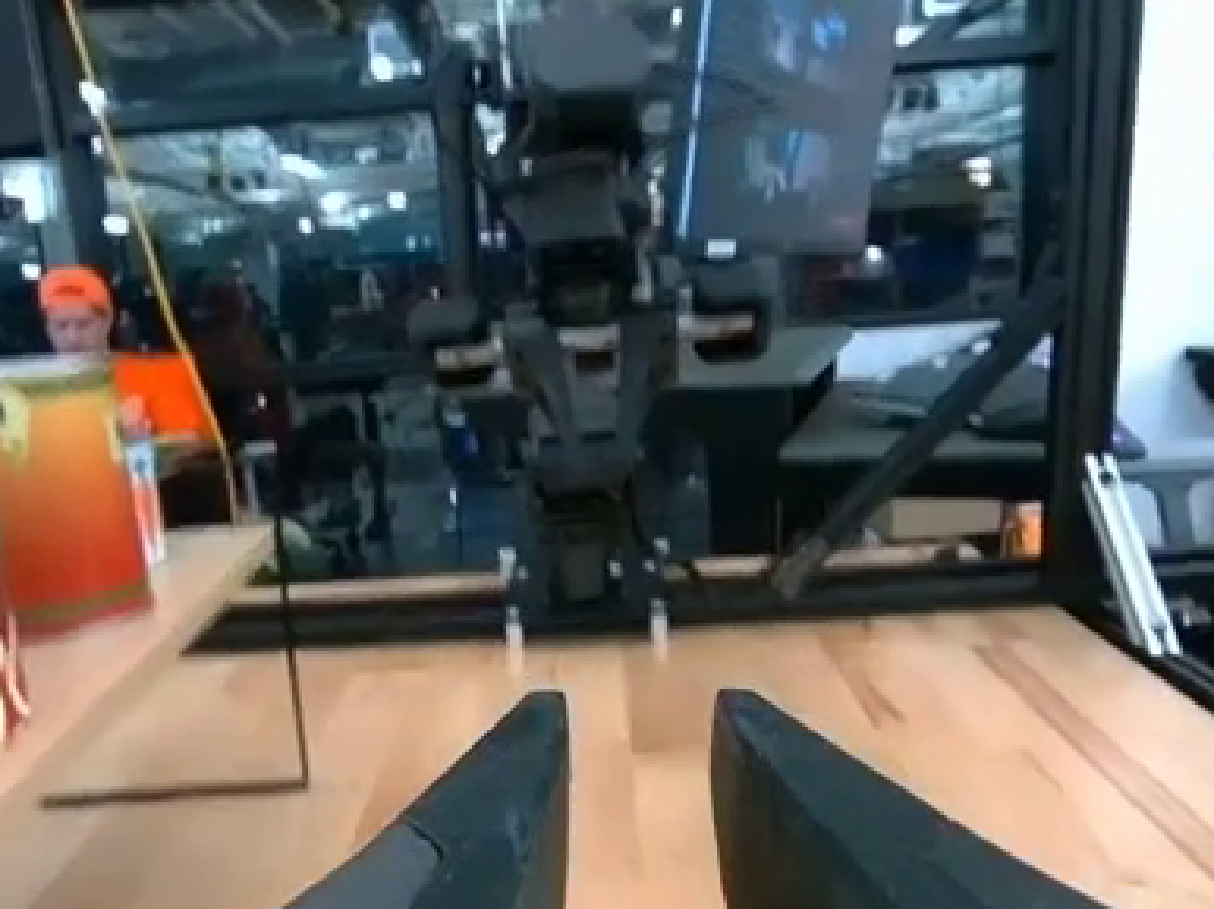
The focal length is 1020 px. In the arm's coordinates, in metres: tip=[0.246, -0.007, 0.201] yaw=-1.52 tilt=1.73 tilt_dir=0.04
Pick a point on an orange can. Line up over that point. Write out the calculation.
Orange can: pixel (23, 401)
Where the gripper would land: below the image
Gap right in the image ≈ -0.191 m
Gap up in the image ≈ 0.253 m
Image right, in the arm's axes = (cos(yaw), sin(yaw)) = (cos(-1.52), sin(-1.52)) = (0.051, -0.999)
Image up, in the arm's axes = (-sin(yaw), cos(yaw)) = (0.999, 0.051)
Move = gap right × image right + gap up × image up = -0.191 × (0.051, -0.999) + 0.253 × (0.999, 0.051) = (0.243, 0.204) m
New position = tip + move = (0.246, -0.007) + (0.243, 0.204) = (0.489, 0.197) m
Length of the move = √(0.243² + 0.204²) = 0.317 m
Lined up to begin with (within 0.02 m)? 0.317 ≥ 0.02, so no
